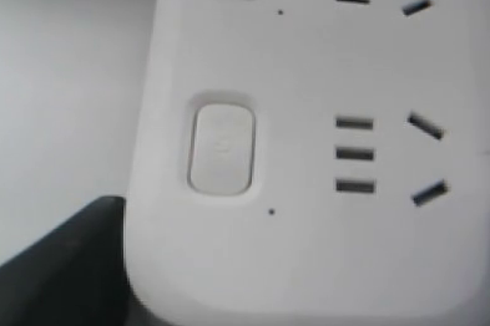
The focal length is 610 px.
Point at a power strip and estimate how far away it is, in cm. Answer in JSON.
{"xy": [319, 197], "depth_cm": 10.3}
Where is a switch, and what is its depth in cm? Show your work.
Location: (220, 172)
Edge pixels: (219, 195), (225, 104)
Apparent size = sqrt((225 - 219)^2 + (195 - 104)^2) = 91 px
Physical size: about 1.6 cm
Distance from the camera = focal length * physical size / apparent size = 610 * 1.6 / 91 = 10.7 cm
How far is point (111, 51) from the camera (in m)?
0.15
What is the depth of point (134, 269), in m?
0.10
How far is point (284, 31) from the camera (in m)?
0.12
